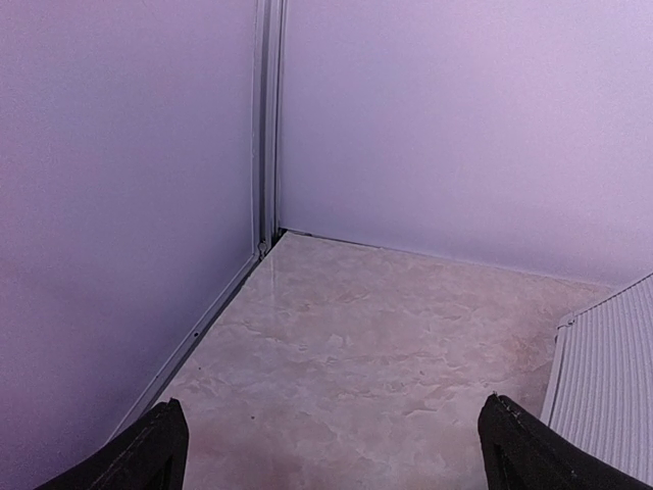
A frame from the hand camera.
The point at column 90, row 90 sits 18 centimetres from the camera.
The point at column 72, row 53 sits 16 centimetres from the camera.
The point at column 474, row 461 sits 21 centimetres from the camera.
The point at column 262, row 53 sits 40 centimetres from the camera.
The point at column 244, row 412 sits 24 centimetres from the camera.
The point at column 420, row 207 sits 48 centimetres from the camera.
